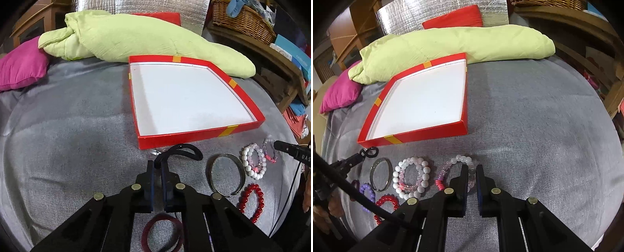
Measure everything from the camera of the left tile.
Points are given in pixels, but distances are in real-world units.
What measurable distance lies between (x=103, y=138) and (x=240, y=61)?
539mm

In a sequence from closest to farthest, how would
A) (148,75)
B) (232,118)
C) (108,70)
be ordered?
(232,118) → (148,75) → (108,70)

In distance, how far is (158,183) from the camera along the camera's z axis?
126mm

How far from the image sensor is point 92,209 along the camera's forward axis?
0.052 metres

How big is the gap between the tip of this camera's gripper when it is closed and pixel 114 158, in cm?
5.1

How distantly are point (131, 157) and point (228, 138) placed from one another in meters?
0.155

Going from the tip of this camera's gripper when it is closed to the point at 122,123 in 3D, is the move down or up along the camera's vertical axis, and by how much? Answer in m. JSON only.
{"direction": "up", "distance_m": 0.049}

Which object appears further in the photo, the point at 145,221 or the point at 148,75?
the point at 148,75

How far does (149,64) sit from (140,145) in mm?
260

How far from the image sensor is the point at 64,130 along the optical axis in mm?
155

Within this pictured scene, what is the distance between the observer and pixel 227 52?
31.6 cm

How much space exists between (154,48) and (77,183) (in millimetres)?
353

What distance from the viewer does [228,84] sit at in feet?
0.888

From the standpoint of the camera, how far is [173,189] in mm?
78

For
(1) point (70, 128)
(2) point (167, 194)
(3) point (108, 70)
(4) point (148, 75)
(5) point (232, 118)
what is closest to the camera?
(2) point (167, 194)

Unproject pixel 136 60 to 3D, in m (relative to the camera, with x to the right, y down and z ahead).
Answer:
(-0.051, -0.204, 0.286)

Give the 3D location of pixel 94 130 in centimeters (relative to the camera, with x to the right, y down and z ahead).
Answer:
(-9.1, -0.4, 16.2)

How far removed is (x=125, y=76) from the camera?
26.5 centimetres

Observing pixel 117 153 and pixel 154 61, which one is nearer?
pixel 117 153

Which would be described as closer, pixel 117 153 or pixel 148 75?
pixel 117 153

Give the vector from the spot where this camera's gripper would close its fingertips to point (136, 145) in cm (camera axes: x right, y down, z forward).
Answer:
(-2.5, -1.9, 2.5)

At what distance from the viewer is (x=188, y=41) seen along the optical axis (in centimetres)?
27.6

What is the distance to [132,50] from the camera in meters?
0.269

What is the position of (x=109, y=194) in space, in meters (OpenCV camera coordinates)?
(-0.049, 0.068, 0.112)

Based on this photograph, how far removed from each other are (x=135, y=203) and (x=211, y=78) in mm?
350

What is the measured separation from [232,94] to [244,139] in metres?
0.144

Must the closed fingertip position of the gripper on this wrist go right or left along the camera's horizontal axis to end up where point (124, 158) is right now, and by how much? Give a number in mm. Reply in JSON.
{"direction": "left", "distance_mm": 38}
